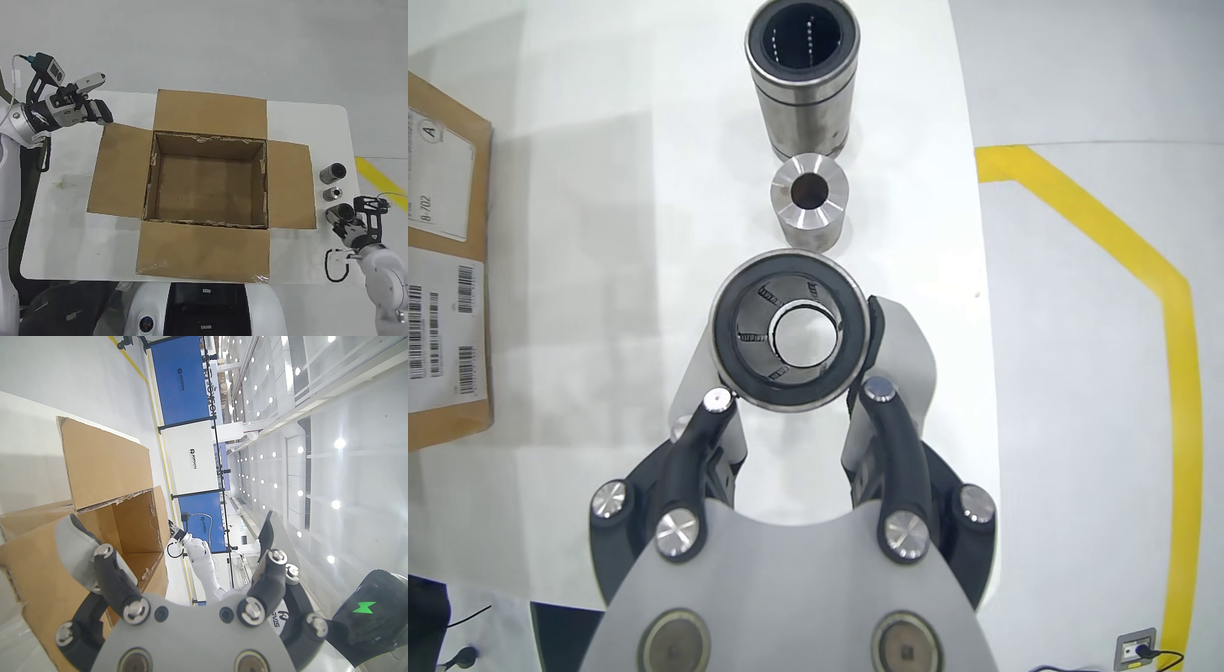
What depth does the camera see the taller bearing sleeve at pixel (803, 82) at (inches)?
~4.9 inches.

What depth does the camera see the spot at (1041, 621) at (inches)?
~27.4 inches.

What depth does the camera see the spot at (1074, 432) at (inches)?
~28.0 inches.

